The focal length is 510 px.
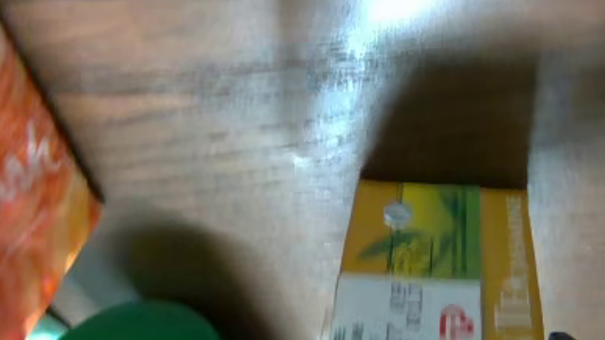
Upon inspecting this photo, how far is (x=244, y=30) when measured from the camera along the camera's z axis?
0.091m

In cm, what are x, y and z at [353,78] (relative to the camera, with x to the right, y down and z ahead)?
(1.0, -1.7, 9.3)

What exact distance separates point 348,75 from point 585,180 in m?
0.054

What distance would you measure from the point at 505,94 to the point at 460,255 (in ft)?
0.100

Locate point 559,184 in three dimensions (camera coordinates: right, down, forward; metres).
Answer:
(0.054, 0.003, 0.100)

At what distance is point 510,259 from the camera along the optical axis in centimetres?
8.8

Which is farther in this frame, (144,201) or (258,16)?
(144,201)

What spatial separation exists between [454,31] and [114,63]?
63mm

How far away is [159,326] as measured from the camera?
0.159m

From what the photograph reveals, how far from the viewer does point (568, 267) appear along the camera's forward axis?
119mm

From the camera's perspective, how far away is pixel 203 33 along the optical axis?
93mm

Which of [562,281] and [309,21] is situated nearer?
[309,21]

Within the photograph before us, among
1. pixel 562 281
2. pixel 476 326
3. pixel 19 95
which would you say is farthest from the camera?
pixel 562 281

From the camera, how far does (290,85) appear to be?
97 millimetres

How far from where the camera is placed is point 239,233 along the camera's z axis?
0.444ft

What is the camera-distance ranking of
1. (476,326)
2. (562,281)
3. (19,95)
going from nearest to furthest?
(476,326), (19,95), (562,281)

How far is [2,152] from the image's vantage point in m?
0.099

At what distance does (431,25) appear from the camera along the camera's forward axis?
0.269 ft

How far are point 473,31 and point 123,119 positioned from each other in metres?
0.073

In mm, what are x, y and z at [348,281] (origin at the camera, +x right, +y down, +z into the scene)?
(9, 20, 91)

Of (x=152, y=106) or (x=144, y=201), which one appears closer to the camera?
(x=152, y=106)

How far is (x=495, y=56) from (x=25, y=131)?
88 millimetres

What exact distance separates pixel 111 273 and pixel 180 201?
5.1 centimetres
